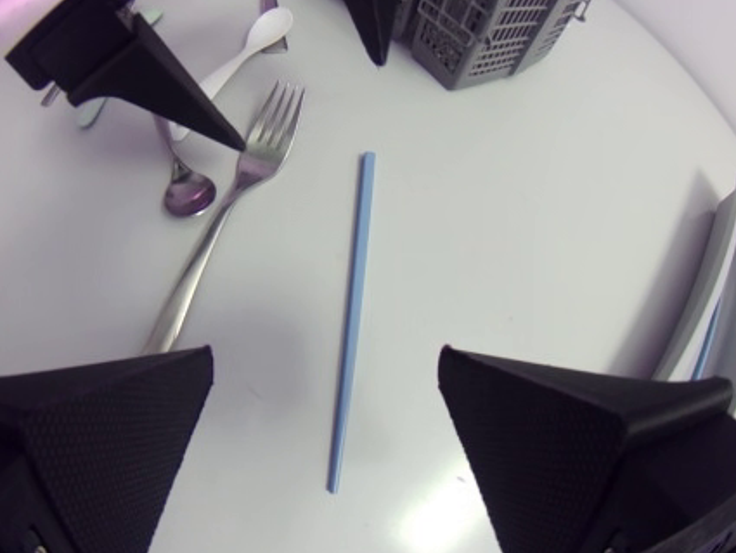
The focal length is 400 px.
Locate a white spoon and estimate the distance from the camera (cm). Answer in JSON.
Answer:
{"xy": [253, 45], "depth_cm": 22.9}

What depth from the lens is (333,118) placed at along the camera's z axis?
22.6 centimetres

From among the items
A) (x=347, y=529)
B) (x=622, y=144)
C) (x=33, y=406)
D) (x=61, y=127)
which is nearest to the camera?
(x=33, y=406)

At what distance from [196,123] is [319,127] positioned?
104 millimetres

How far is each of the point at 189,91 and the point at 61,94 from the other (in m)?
0.188

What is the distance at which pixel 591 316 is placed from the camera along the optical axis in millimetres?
217

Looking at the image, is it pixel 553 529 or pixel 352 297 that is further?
pixel 352 297

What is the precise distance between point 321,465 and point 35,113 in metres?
0.297

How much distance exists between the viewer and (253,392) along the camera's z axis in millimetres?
169

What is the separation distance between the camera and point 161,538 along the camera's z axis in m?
0.136

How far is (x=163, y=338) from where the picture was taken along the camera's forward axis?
0.542 ft

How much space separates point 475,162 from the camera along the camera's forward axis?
0.236 m

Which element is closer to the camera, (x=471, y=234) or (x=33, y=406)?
(x=33, y=406)

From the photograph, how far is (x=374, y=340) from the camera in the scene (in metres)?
0.188

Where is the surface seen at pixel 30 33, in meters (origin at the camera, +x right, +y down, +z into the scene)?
(-0.105, -0.077, 0.071)

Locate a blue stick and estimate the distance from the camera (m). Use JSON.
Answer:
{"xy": [354, 311], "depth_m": 0.190}

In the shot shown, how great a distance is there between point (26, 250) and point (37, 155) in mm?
71

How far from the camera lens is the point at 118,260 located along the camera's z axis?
0.174 m

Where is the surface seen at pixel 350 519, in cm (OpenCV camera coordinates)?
(-0.5, 11.3, 15.8)
